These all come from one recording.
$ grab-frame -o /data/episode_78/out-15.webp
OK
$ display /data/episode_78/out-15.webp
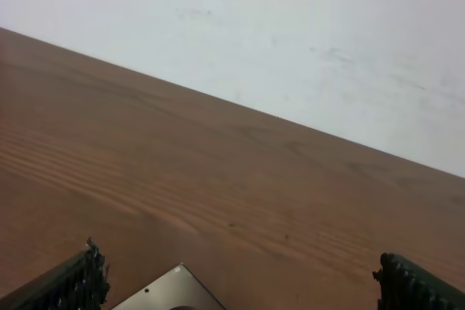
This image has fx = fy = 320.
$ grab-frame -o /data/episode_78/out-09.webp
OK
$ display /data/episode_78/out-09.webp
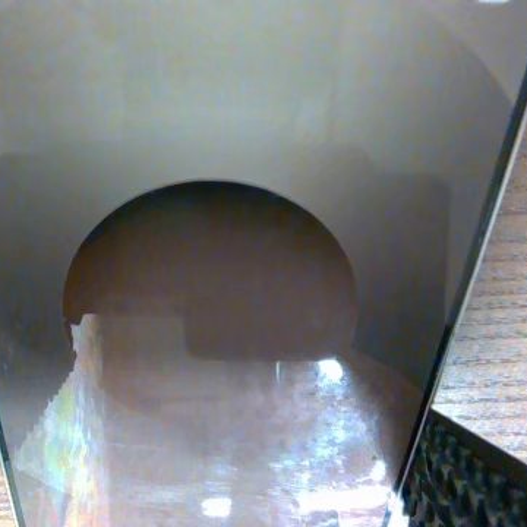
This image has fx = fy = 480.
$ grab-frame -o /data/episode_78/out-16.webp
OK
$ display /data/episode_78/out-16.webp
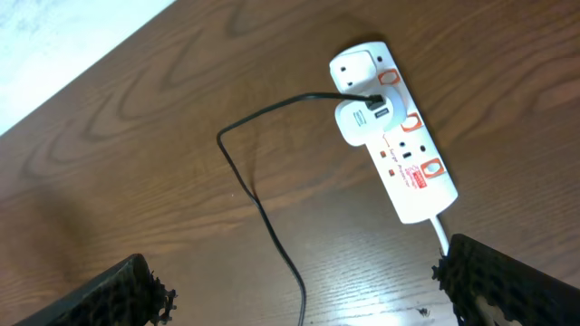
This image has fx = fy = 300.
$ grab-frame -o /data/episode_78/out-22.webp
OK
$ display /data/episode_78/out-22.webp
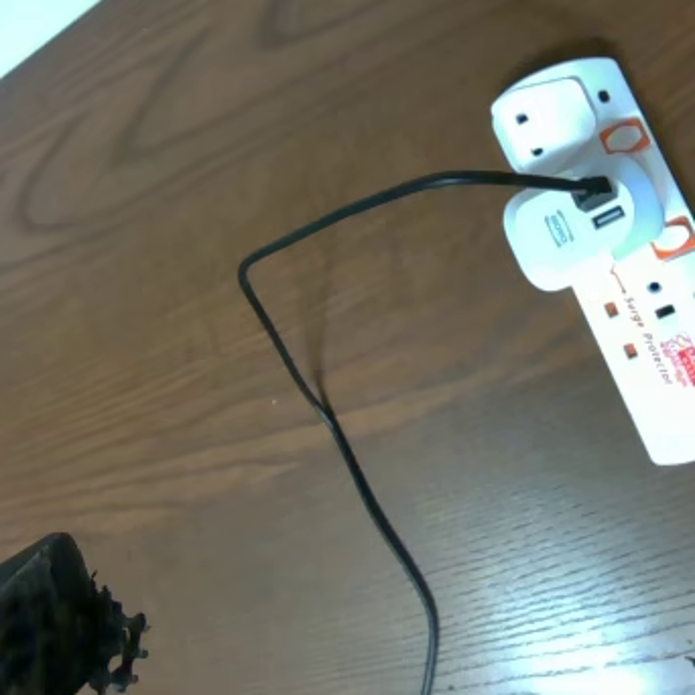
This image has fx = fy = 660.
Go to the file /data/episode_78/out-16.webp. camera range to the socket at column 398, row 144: 32.3 cm.
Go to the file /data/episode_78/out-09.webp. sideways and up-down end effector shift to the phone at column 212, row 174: 0.3 cm right, then 5.2 cm up.
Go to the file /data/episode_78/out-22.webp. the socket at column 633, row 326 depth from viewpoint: 32.5 cm.
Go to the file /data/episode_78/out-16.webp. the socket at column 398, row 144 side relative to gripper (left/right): Right.
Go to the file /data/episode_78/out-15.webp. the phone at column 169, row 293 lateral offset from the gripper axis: 6.4 cm left.
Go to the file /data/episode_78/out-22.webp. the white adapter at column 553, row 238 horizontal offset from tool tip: 7.2 cm right.
